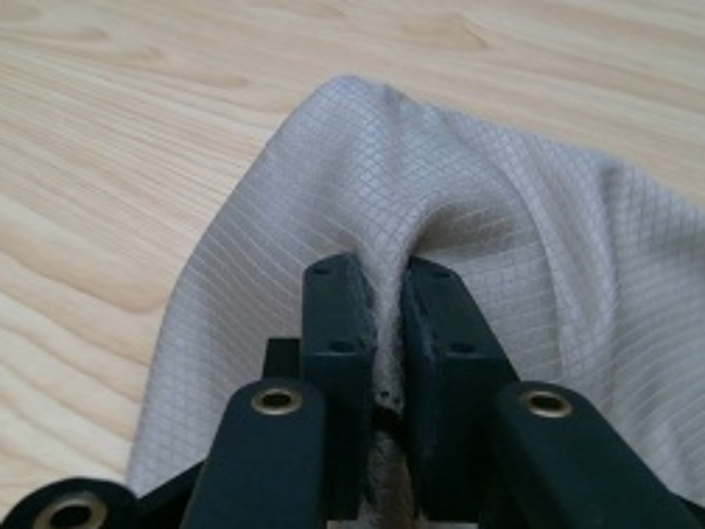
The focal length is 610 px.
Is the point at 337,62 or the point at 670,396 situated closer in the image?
the point at 670,396

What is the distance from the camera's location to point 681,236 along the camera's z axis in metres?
0.17

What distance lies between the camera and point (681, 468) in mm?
137

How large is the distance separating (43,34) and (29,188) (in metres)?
0.11

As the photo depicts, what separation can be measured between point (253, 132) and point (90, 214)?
67 millimetres

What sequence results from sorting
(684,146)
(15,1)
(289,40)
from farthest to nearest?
1. (15,1)
2. (289,40)
3. (684,146)

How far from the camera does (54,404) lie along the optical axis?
0.561 feet

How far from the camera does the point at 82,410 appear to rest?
0.555 feet

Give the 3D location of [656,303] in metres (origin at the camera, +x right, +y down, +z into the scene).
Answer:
(0.078, 0.010, 0.160)

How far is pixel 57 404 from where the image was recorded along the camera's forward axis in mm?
171

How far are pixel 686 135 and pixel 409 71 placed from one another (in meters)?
0.10

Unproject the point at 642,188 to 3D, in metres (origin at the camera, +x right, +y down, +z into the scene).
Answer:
(0.079, -0.021, 0.170)

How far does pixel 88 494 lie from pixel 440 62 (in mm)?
228

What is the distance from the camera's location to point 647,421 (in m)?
0.15

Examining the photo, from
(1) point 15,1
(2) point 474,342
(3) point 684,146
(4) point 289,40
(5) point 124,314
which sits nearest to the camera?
(2) point 474,342

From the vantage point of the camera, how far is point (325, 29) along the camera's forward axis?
0.893 ft

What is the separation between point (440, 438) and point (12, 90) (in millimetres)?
268

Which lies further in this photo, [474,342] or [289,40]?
[289,40]

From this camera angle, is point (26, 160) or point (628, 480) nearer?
point (628, 480)

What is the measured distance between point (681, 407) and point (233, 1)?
256 millimetres

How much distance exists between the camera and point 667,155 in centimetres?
21.1

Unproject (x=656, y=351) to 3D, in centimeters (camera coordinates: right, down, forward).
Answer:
(7.6, 2.2, 15.5)

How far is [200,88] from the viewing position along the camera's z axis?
0.25m
